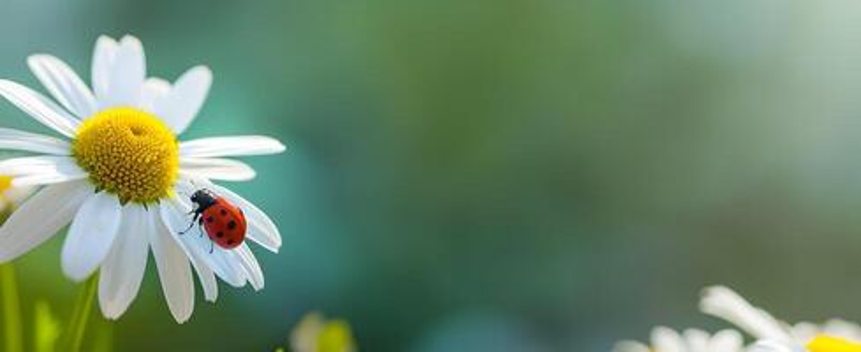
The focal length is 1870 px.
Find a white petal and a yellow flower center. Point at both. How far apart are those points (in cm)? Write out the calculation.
White petal: pixel (173, 270), depth ≈ 21.7 cm
Yellow flower center: pixel (127, 154), depth ≈ 23.4 cm
Difference across the image ≈ 1.6 cm
Depth difference = 23.4 - 21.7 = 1.7 cm
Total distance = √(difference across the image² + depth difference²) = √(1.6² + 1.7²) = 2.3 cm
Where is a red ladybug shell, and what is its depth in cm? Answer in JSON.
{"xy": [224, 224], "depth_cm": 22.3}
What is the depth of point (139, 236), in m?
0.218
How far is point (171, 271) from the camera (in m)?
0.217
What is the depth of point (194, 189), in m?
0.230
